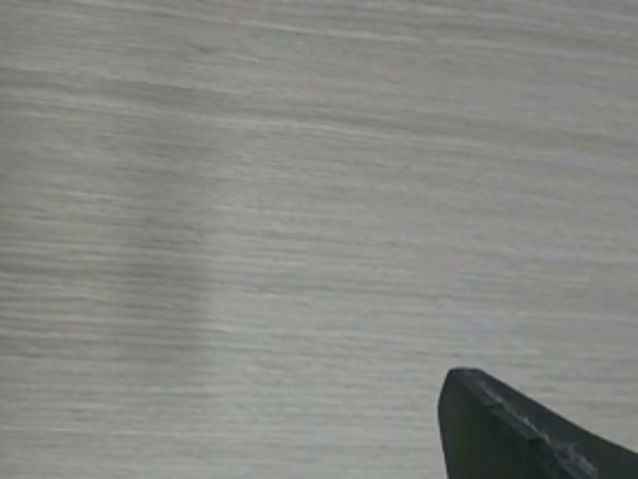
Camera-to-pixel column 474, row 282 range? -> The camera is 34.9 centimetres from pixel column 474, row 282.
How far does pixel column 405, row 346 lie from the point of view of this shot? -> The camera is 34.0 centimetres from pixel column 405, row 346.
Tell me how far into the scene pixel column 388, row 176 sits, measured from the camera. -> Pixel column 388, row 176 sits about 33.8 centimetres away.
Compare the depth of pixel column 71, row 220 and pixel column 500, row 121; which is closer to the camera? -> I'd say pixel column 71, row 220.
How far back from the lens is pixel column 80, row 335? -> 30.4 centimetres or so.
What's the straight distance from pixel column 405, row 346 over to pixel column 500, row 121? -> Around 9.7 centimetres, point to point.
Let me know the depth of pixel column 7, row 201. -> About 29.7 centimetres.
